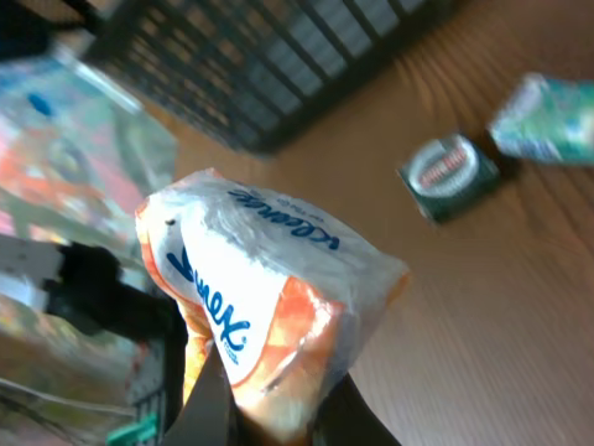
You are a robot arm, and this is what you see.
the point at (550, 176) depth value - 12.1 inches.
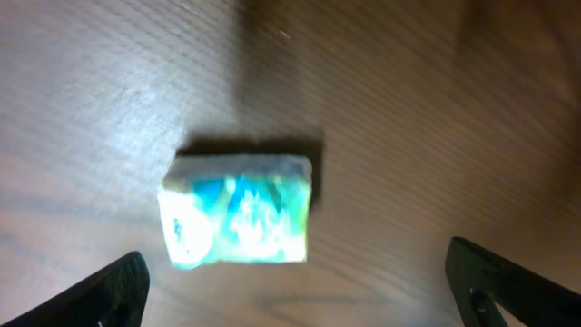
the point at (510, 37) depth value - 5.5 inches.
